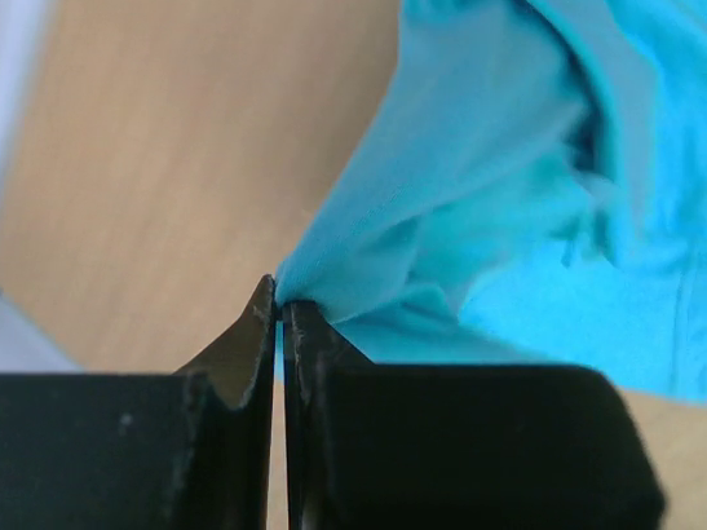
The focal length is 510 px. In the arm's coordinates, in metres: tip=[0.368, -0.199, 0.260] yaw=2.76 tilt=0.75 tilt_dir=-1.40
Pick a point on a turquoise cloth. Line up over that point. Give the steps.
Turquoise cloth: pixel (516, 203)
Where the gripper would land: (439, 169)
Gap right in the picture ≈ 0.055 m
Gap up in the picture ≈ -0.006 m
Picture right, in the arm's axes = (cos(yaw), sin(yaw)) = (cos(2.76), sin(2.76)) = (-0.928, 0.372)
Picture up, in the arm's axes = (-sin(yaw), cos(yaw)) = (-0.372, -0.928)
Move = gap right × picture right + gap up × picture up = 0.055 × (-0.928, 0.372) + (-0.006) × (-0.372, -0.928) = (-0.049, 0.026) m
Goal = tip + move = (0.368, -0.199) + (-0.049, 0.026) = (0.319, -0.173) m
Length of the move = √((-0.049)² + 0.026²) = 0.055 m
Already lined up (within 0.02 m)? 0.055 ≥ 0.02, so no
